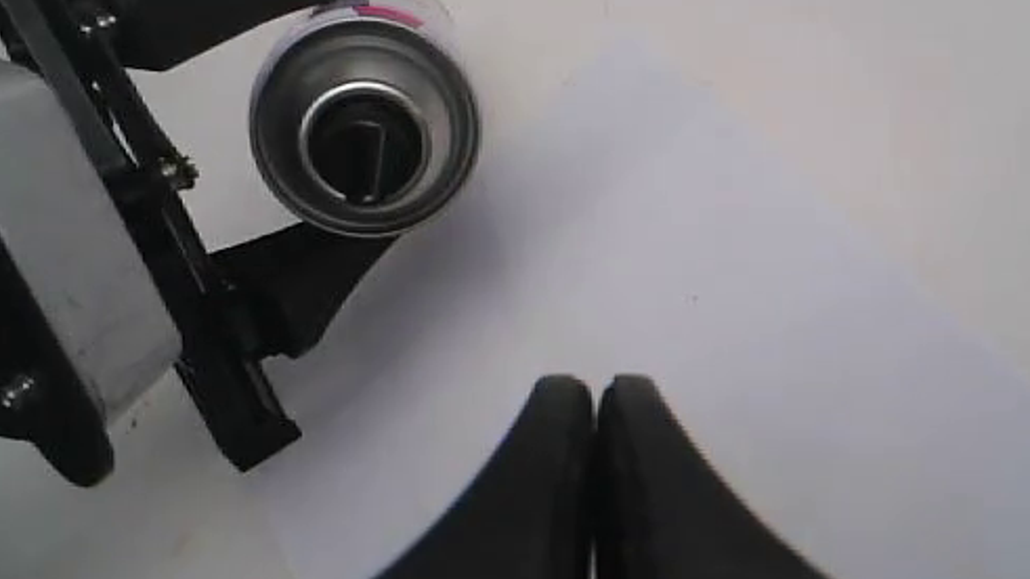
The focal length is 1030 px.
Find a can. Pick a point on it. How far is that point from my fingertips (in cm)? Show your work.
Where the fingertips would meet: at (592, 508), depth ~ 12.0 cm
Can: at (363, 105), depth ~ 25.3 cm
Forward = object depth - fingertip depth = 25.3 - 12.0 = 13.3 cm
Right of the fingertips ~ -5.4 cm
Down from the fingertips ~ -6.1 cm
Straight-line distance = sqrt(forward**2 + right**2 + down**2) = sqrt(13.3**2 + (-5.4)**2 + (-6.1)**2) = 15.6 cm
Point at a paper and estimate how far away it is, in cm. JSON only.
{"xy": [638, 238], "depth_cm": 37.7}
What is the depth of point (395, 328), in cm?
41.5
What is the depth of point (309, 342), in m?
0.305
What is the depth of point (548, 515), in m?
0.084
